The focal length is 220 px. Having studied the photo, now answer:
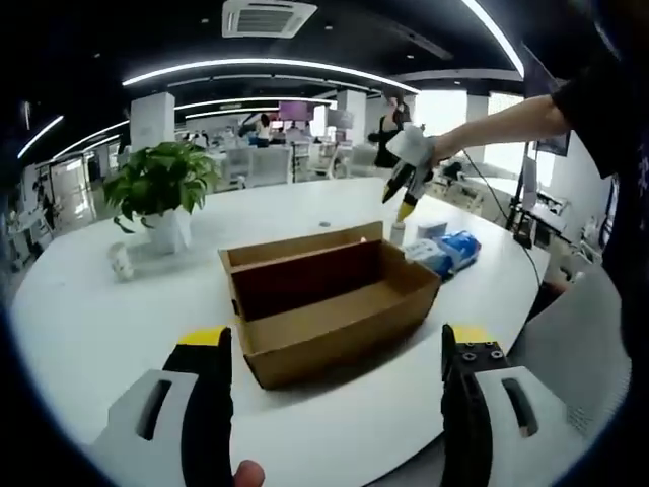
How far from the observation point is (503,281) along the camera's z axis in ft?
1.380

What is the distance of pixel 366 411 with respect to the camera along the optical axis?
19.7cm

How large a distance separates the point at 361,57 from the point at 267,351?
5445mm

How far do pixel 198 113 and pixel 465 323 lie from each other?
7.618 metres

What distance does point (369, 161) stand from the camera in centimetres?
297.5

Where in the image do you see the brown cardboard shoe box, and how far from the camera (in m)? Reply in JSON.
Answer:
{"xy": [325, 299], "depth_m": 0.379}

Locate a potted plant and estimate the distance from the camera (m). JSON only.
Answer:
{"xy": [162, 187], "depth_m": 0.382}

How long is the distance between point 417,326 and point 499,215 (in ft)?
9.118

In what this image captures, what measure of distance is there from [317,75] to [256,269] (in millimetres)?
6067

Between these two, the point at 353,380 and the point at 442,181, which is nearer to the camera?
the point at 353,380

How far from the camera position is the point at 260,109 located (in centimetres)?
580.3

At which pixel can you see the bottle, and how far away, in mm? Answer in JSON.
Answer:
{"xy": [398, 233], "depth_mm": 485}

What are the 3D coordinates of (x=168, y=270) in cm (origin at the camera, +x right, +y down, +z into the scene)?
(-40.7, 8.6, 41.1)

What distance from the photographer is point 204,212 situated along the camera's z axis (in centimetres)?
75.0

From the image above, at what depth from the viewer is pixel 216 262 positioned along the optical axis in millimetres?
466

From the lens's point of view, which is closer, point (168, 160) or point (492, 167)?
point (168, 160)

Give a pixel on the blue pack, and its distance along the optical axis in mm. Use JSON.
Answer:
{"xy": [451, 249], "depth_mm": 463}

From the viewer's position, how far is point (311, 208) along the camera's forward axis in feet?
2.656

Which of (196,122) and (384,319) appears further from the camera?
(196,122)

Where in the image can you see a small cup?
[122,261]

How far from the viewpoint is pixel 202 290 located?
1.220 ft

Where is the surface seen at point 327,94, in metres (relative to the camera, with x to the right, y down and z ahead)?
(-0.232, -4.713, 6.124)
